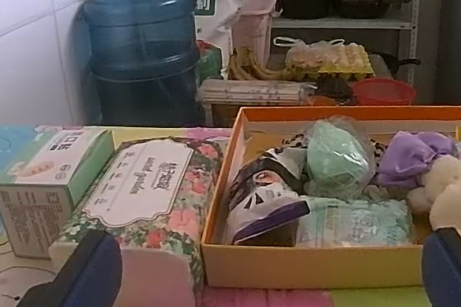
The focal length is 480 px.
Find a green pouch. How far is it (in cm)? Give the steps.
Location: (337, 162)
Endpoints: (306, 158), (375, 158)
Size in pixels = 375 - 306 = 69 px
True size ~ 5.0 cm
Depth = focal length * true size / size in pixels = 480 * 5.0 / 69 = 34.8 cm
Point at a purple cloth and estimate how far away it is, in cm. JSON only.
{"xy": [411, 155], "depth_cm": 31.5}
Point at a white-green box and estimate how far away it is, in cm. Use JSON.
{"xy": [49, 190], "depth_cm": 29.0}
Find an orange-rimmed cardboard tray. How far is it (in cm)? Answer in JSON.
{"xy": [407, 258], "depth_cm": 27.4}
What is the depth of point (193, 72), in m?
1.134
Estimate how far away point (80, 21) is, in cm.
105.4
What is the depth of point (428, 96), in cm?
238.4
